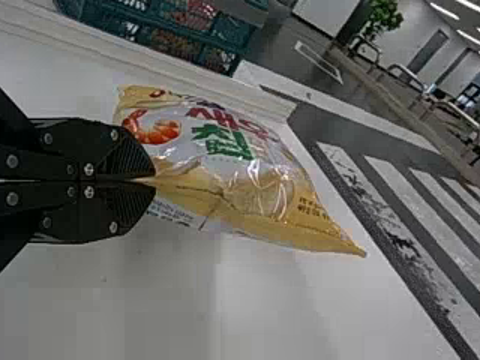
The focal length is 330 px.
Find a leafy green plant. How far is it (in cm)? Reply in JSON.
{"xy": [386, 18], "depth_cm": 775.4}
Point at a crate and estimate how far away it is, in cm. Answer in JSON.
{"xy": [180, 27], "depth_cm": 52.4}
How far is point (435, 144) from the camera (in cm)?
604.2
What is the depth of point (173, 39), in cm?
54.1
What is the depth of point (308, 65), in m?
5.404
